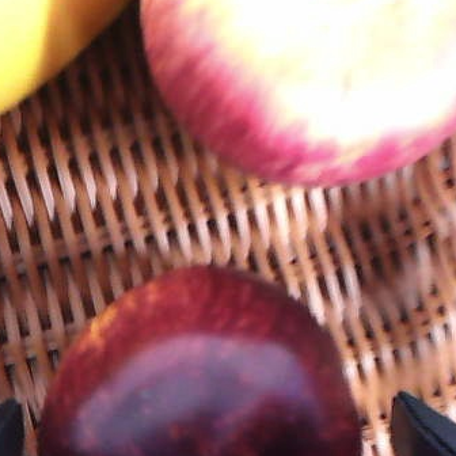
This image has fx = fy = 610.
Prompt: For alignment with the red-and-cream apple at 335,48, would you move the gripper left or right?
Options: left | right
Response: right

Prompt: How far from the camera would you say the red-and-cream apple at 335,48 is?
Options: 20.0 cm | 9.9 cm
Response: 9.9 cm

